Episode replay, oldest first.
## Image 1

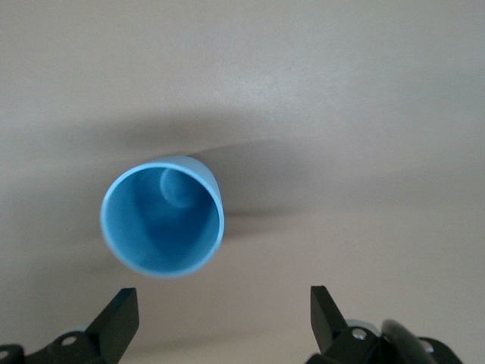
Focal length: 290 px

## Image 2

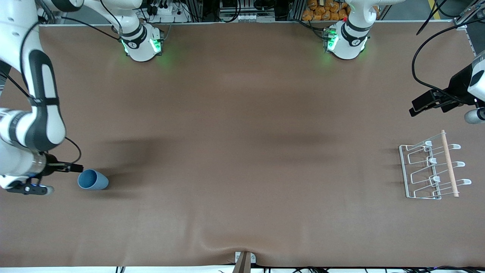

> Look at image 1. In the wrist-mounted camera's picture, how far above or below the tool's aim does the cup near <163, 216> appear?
1.7 cm up
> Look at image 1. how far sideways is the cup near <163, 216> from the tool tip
6.3 cm left
